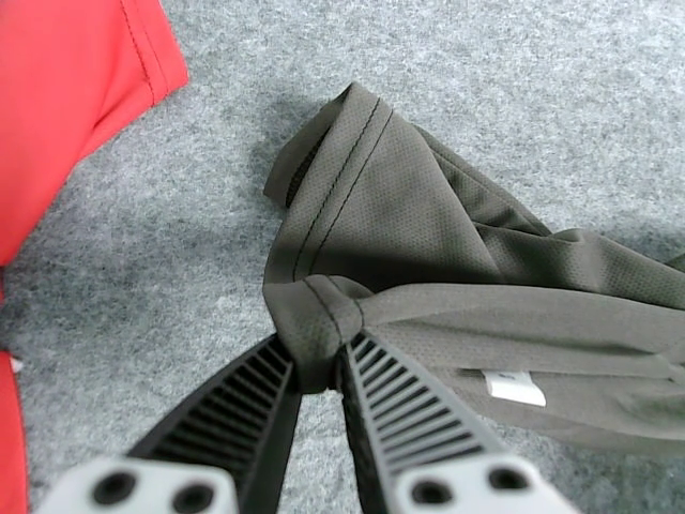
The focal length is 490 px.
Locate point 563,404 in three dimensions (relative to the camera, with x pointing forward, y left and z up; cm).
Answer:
(18.6, -8.8, -5.7)

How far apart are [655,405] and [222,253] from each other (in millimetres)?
184

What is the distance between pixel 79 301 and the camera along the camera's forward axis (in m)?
0.182

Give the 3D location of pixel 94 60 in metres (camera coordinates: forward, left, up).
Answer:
(0.179, 0.088, 0.071)

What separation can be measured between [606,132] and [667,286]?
0.078m

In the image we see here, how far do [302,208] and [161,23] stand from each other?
3.78 inches

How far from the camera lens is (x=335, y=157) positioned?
18.2cm

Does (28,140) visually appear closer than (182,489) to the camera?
No

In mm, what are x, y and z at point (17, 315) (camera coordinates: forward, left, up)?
(178, 115, -23)

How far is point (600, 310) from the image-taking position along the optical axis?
178mm

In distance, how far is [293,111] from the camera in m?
0.204

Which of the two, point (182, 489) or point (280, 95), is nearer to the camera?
point (182, 489)

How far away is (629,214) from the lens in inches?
8.71

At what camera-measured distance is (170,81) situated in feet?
0.649

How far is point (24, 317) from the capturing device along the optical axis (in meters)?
0.178

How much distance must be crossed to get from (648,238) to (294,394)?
0.191 meters

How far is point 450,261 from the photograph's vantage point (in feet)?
0.615

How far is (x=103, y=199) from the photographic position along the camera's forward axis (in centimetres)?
19.0

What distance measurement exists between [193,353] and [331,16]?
6.04 inches

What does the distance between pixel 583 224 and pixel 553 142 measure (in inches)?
1.53
